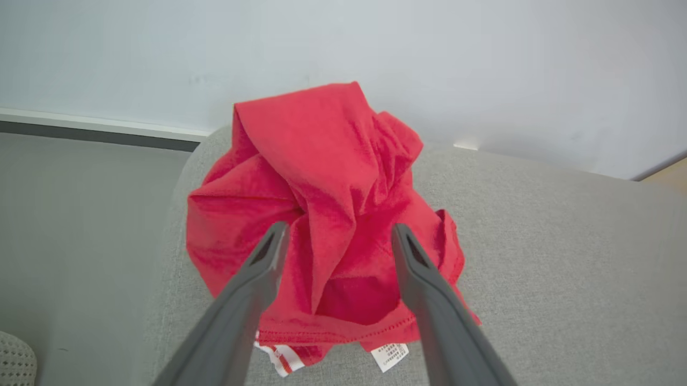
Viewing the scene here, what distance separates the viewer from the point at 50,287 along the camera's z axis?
0.441 m

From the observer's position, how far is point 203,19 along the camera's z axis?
37.0 centimetres

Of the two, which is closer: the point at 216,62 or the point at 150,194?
the point at 216,62

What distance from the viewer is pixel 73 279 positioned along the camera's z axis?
459 millimetres

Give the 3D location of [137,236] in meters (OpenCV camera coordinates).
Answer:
(-0.413, 0.046, 0.526)

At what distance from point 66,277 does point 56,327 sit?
0.285 feet

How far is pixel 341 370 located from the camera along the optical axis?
0.188 metres

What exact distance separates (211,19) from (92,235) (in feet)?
1.517

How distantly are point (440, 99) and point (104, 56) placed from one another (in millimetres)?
575

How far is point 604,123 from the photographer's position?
507 millimetres

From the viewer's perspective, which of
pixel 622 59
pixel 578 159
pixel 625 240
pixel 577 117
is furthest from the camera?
pixel 578 159

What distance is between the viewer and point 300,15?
36.8cm

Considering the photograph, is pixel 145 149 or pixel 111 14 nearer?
pixel 111 14

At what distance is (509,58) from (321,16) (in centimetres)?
30.1

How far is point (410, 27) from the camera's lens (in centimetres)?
38.0

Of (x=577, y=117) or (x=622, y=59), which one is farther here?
(x=577, y=117)

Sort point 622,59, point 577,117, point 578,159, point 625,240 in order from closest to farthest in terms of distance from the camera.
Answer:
point 625,240
point 622,59
point 577,117
point 578,159

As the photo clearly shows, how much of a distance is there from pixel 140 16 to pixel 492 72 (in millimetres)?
550

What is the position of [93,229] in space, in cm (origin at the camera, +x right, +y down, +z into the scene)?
(-49.4, 3.1, 50.9)

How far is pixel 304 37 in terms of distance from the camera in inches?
15.45

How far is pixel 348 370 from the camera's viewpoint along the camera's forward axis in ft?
0.616

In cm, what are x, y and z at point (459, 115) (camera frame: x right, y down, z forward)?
(22.9, -19.2, 51.1)

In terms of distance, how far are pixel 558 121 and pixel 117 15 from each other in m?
0.781
